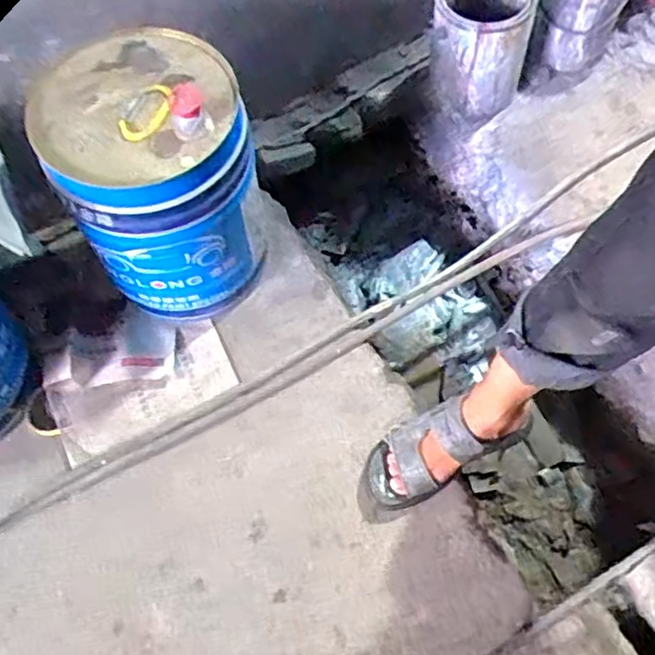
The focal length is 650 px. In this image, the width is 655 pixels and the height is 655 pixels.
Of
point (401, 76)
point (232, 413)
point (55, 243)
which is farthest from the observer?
point (401, 76)

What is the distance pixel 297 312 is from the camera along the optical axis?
3.534ft

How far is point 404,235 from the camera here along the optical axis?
4.680ft

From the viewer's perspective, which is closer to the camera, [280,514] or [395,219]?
[280,514]

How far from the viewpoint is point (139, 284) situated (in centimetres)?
97.0

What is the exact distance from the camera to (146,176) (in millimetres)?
781

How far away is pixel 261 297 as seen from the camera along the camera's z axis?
1.084 metres

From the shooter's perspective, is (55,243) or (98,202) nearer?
(98,202)

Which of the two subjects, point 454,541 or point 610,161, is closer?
point 454,541

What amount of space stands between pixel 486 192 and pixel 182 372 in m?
0.640

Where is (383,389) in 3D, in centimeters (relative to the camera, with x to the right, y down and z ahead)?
(8.7, 9.6, 100.7)

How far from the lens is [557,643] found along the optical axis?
0.818m

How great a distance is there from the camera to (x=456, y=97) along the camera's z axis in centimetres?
116.5

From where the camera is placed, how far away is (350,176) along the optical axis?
1.329 meters

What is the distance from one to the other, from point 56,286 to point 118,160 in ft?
1.180

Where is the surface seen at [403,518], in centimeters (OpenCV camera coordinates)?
(10.5, 26.4, 90.0)

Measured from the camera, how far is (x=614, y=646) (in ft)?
2.736

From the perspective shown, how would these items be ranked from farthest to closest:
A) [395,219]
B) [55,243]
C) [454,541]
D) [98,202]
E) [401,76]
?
[395,219] > [401,76] > [55,243] > [454,541] > [98,202]

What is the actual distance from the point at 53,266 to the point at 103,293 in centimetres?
10.3

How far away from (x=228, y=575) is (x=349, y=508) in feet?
0.619

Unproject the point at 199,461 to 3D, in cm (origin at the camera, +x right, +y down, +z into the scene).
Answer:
(-19.0, 19.9, 96.8)

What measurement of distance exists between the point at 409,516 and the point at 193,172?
0.537m

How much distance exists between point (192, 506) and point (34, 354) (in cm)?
33.6
